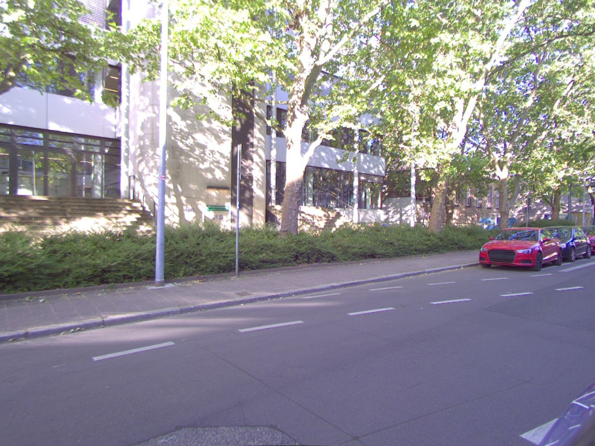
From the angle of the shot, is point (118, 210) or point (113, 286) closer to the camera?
point (113, 286)

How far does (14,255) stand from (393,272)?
29.8ft

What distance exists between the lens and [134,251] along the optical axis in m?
8.26

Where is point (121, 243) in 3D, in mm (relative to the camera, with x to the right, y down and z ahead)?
(-4171, 482, 8627)

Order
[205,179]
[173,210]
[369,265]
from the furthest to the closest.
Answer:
[205,179]
[173,210]
[369,265]

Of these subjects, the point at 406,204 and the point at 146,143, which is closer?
the point at 146,143

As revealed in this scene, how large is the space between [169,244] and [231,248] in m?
1.56

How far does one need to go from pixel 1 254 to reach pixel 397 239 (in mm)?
12299

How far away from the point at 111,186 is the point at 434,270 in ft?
59.5

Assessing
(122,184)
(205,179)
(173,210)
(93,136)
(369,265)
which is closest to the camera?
(369,265)

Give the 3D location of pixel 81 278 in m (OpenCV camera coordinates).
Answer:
(-4.26, 1.05, 7.17)

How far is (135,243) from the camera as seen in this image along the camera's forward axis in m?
8.63

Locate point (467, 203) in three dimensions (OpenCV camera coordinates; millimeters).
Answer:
(23586, -2620, 51816)

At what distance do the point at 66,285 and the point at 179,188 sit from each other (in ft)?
33.1

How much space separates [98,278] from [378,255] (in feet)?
30.6

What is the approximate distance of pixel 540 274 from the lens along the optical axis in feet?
36.1

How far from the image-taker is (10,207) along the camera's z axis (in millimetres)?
12457

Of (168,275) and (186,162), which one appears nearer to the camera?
(168,275)

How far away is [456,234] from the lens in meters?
17.4

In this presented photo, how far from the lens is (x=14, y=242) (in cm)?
726

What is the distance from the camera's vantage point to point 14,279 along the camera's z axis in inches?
264

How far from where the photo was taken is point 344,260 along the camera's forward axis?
1213 centimetres

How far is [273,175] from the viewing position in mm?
21395
